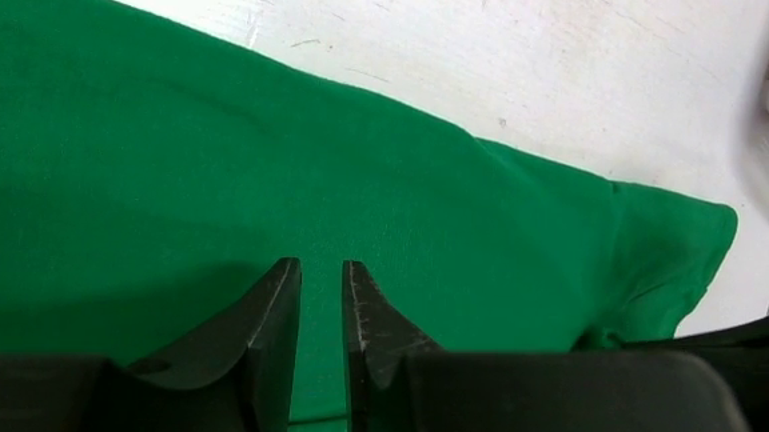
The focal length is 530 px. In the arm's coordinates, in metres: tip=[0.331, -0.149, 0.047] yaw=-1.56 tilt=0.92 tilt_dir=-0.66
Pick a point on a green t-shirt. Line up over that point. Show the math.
Green t-shirt: at (124, 164)
Where the gripper would land: (255, 245)
Error right in the picture ≈ -0.041 m
Error up in the picture ≈ 0.030 m
Picture right, in the arm's axes = (cos(yaw), sin(yaw)) = (cos(-1.56), sin(-1.56)) = (0.011, -1.000)
Picture up, in the arm's axes = (-sin(yaw), cos(yaw)) = (1.000, 0.011)
Move = error right × picture right + error up × picture up = -0.041 × (0.011, -1.000) + 0.030 × (1.000, 0.011) = (0.030, 0.041) m
New position = tip + move = (0.331, -0.149) + (0.030, 0.041) = (0.361, -0.108) m
Distance to move = √(0.030² + 0.041²) = 0.051 m
Lined up already (within 0.02 m)? 0.051 ≥ 0.02, so no
